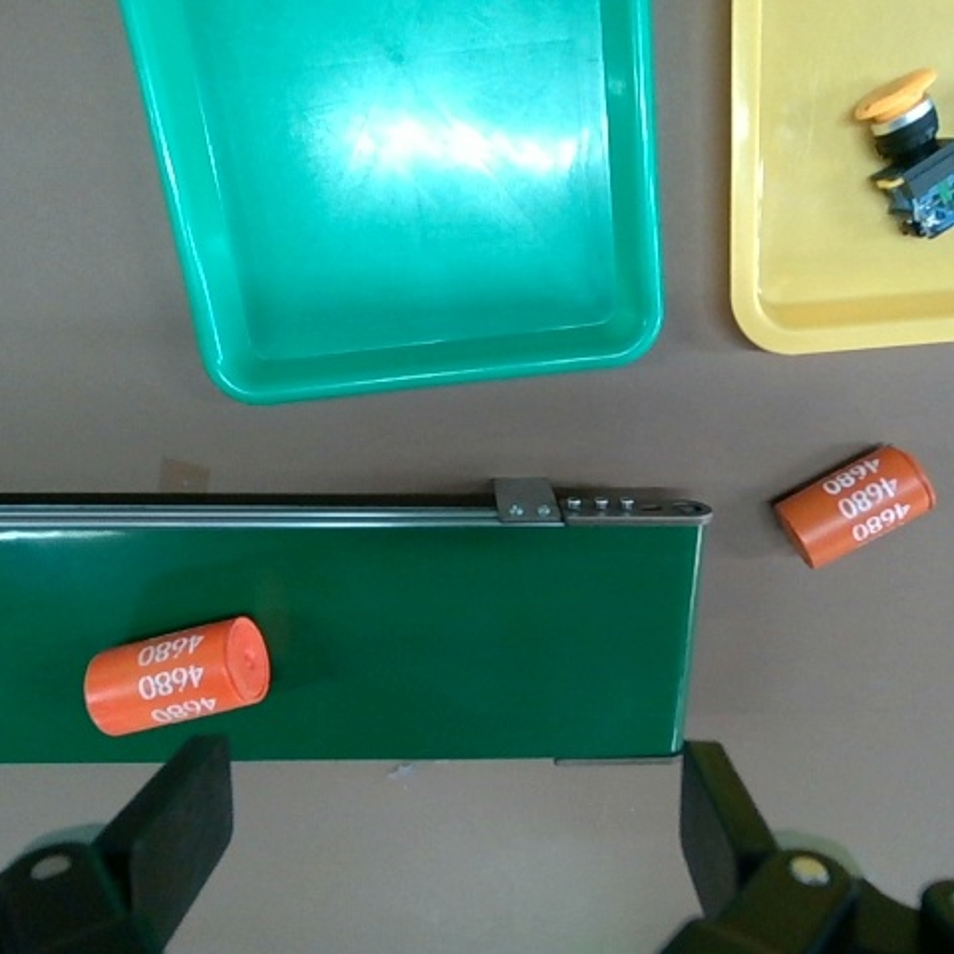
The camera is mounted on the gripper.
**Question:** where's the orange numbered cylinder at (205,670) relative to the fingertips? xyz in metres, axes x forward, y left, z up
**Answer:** [0.230, 0.148, -0.038]

